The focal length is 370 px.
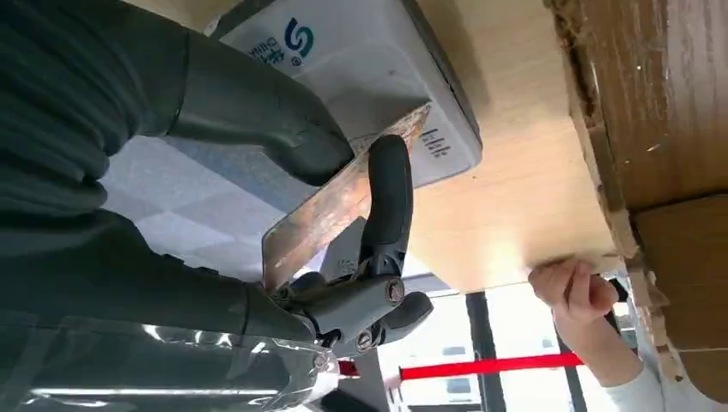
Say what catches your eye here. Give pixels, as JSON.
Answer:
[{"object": "thin brownish card", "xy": [339, 202]}, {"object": "reader", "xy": [360, 69]}]

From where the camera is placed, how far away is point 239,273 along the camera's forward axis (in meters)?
2.773
